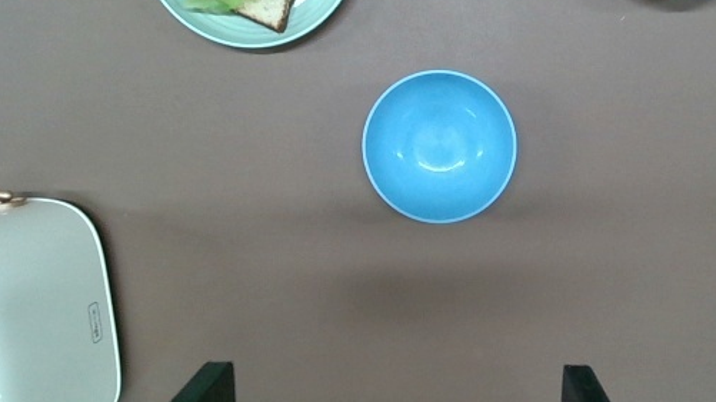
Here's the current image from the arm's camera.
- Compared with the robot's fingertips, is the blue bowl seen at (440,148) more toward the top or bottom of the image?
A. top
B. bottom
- A.
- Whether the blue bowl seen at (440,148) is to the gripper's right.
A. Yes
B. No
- A.
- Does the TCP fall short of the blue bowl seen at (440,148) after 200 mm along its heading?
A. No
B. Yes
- B.
